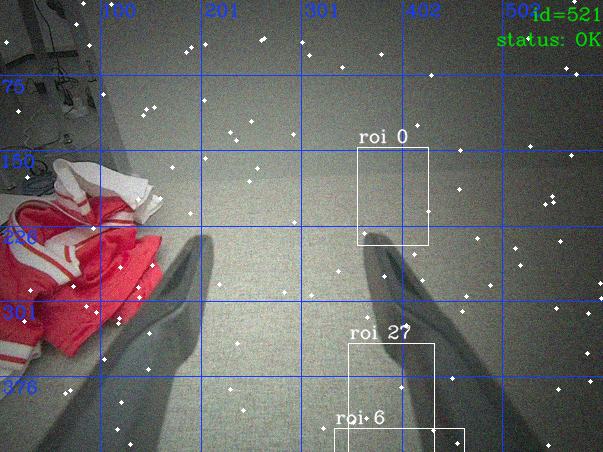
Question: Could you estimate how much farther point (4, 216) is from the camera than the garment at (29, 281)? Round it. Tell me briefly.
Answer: 50 centimetres, approximately.

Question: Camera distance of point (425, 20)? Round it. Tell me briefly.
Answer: I'd say 56 centimetres.

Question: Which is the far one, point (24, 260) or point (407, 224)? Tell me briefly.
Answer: I think point (407, 224).

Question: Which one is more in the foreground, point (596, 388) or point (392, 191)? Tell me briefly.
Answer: Point (596, 388) sits closer.

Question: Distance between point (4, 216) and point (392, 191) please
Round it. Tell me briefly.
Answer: They're about 78 centimetres apart.

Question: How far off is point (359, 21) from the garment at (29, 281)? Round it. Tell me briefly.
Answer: Roughly 53 centimetres.

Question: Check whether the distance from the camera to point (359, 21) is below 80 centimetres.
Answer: Yes

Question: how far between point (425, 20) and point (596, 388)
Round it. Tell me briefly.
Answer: They're about 51 centimetres apart.

